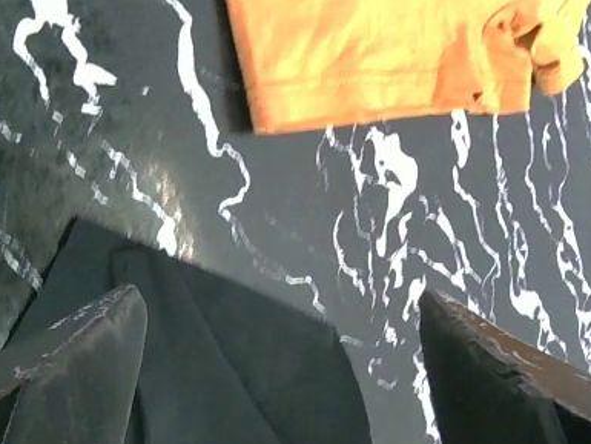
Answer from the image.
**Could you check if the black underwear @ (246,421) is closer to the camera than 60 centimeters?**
Yes

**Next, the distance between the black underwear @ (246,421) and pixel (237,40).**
14.9 centimeters

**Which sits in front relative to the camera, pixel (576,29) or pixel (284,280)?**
Pixel (284,280)

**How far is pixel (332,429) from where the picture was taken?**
26.9 centimeters

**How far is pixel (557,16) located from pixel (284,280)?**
23.9 centimeters

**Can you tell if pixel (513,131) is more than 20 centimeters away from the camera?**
Yes

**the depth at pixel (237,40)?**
22.5 centimeters

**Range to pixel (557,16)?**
35.2 centimeters

